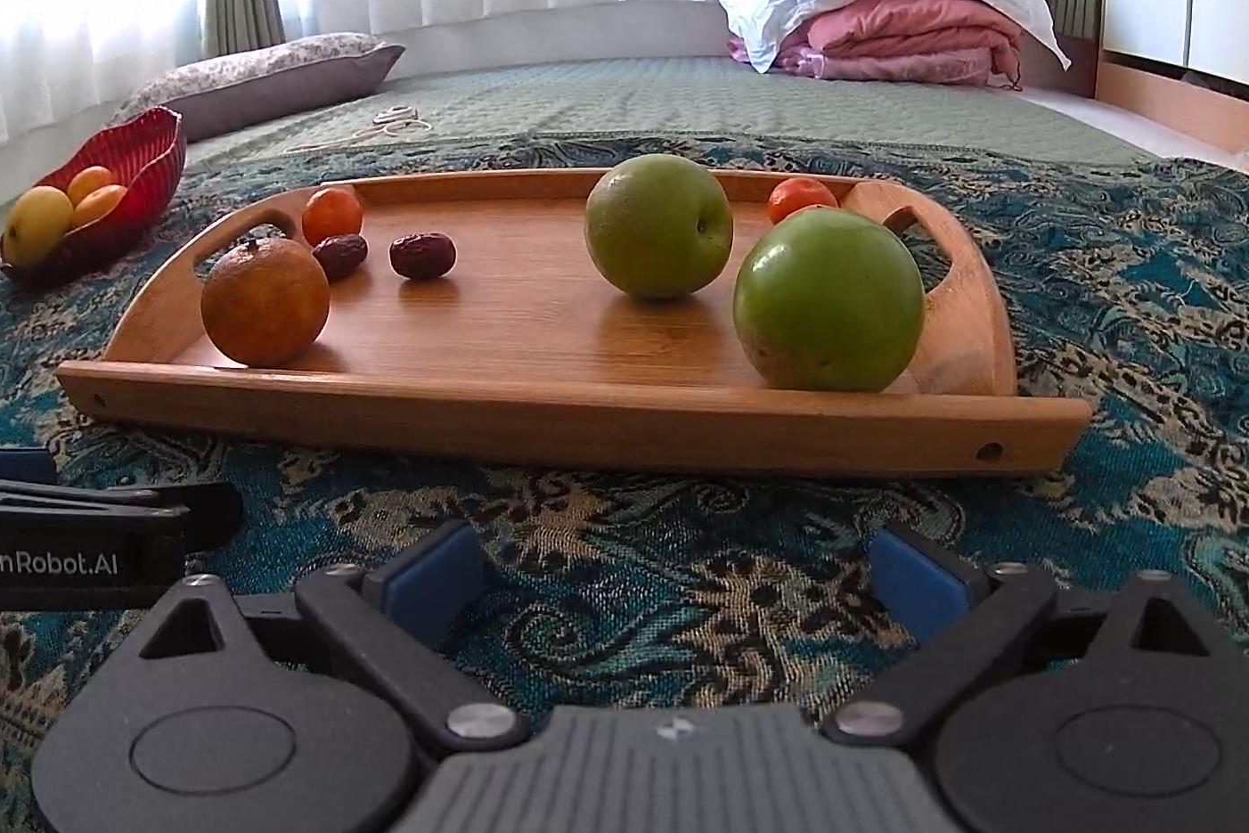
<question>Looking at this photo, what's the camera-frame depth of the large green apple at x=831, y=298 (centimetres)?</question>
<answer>17.5</answer>
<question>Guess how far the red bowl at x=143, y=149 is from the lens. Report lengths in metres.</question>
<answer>0.463</answer>
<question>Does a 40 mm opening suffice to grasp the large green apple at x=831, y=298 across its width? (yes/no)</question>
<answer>no</answer>
